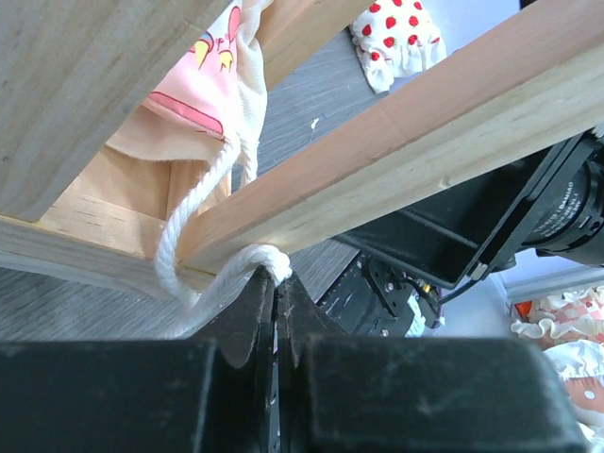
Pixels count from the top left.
In this image, the depth of the pet bed at (x=447, y=124) is roughly 3.3 in.
The camera's distance to the spot at pixel (x=497, y=305) comes out to 28.4 in.
The spot at pixel (x=80, y=170) sits deeper in the scene than the spot at pixel (x=89, y=93), by 0.8 in.
The distance from the camera to the spot at pixel (x=321, y=189) is 4.2 in.
The distance from the pet bed at (x=447, y=124) to the spot at pixel (x=553, y=351) is 26.7 in.
In this photo, of the spot at pixel (x=77, y=85) and the spot at pixel (x=553, y=351), the one closer to the camera is the spot at pixel (x=77, y=85).
